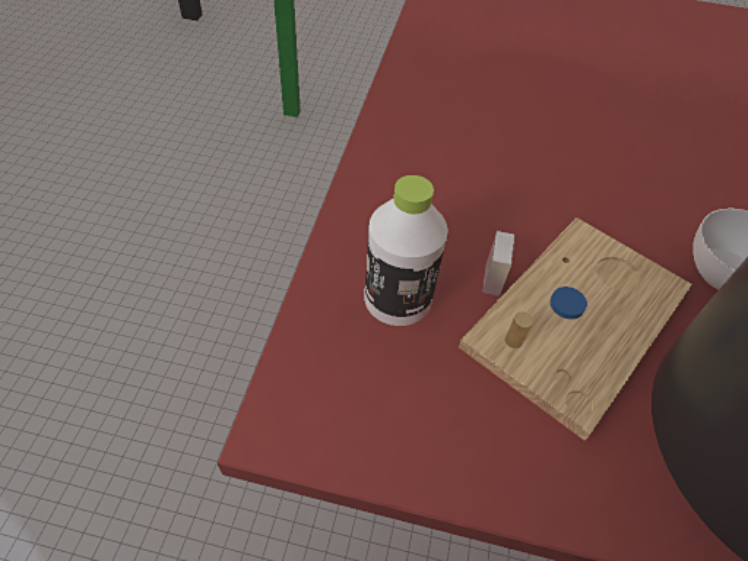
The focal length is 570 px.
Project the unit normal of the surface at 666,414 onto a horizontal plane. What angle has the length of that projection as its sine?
Approx. 88°
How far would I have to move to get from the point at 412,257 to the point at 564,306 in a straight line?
Approx. 171 millimetres
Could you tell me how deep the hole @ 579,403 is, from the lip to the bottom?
Approx. 4 millimetres
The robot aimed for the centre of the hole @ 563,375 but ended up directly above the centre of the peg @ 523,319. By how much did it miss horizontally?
Approx. 51 millimetres
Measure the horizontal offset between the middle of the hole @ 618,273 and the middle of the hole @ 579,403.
Approx. 159 millimetres
